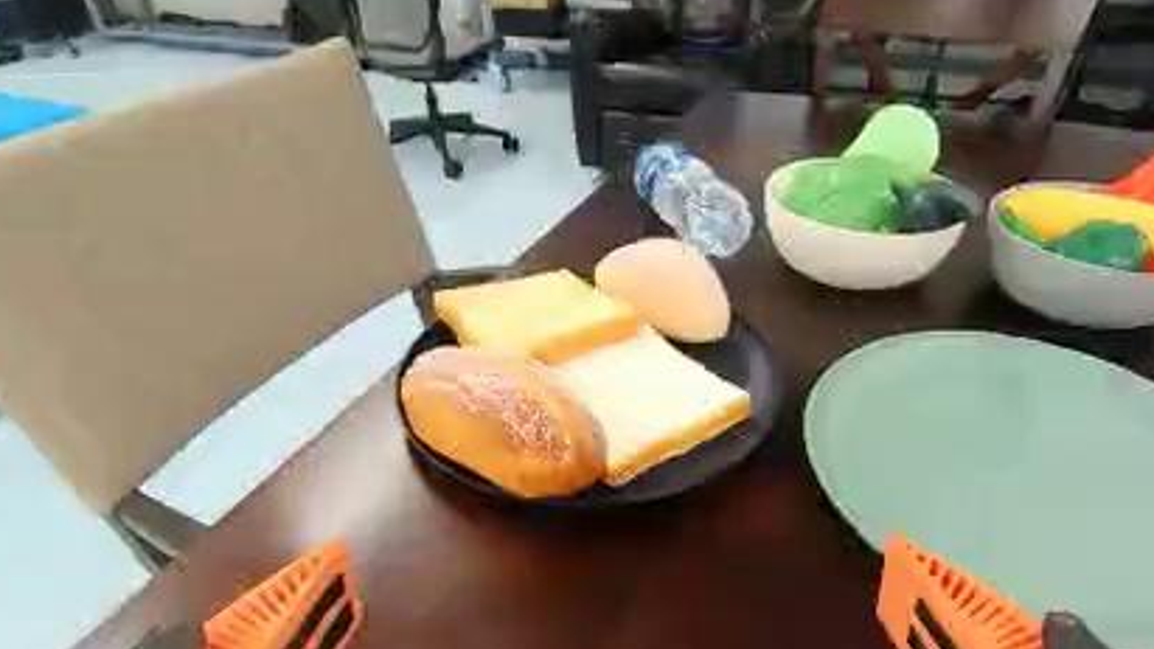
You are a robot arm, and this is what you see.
1. How wide does the hand have to open to take the bottle located at [694, 200]? I need it in centimetres. Digits only.
5.9
2. Which object, the dark plate located at [739, 355] or the bread slice located at [658, 403], has more distance to the camera?
dark plate
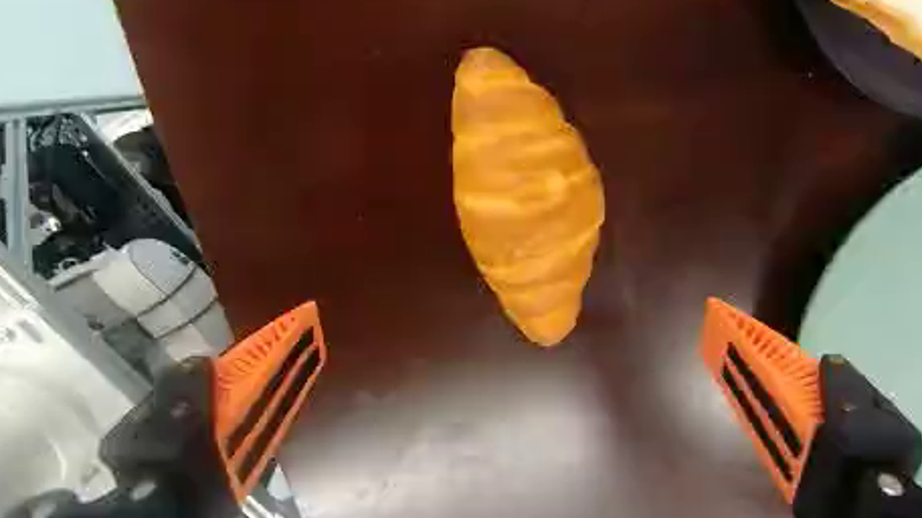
3. How wide does the hand have to open to take the croissant located at [526, 181]? I need it in centimetres. Digits only.
6.6
